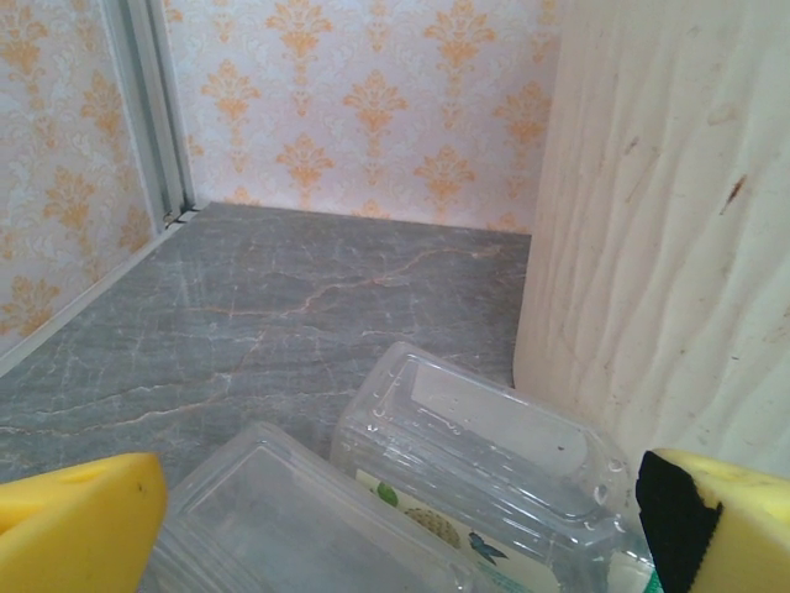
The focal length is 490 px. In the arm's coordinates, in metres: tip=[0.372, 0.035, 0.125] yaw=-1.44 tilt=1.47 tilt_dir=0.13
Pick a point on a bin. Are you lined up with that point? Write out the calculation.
Bin: at (667, 247)
Going straight down, the gripper lands: below the picture
Error right in the picture ≈ 0.084 m
Error up in the picture ≈ 0.077 m
Picture right, in the arm's axes = (cos(yaw), sin(yaw)) = (cos(-1.44), sin(-1.44)) = (0.130, -0.991)
Picture up, in the arm's axes = (-sin(yaw), cos(yaw)) = (0.991, 0.130)
Move = error right * picture right + error up * picture up = 0.084 * (0.130, -0.991) + 0.077 * (0.991, 0.130) = (0.087, -0.073) m
New position = tip + move = (0.372, 0.035) + (0.087, -0.073) = (0.459, -0.038) m
Distance to move = sqrt(0.087^2 + (-0.073)^2) = 0.114 m
Lined up (within 0.02 m)? 0.114 >= 0.02, so no
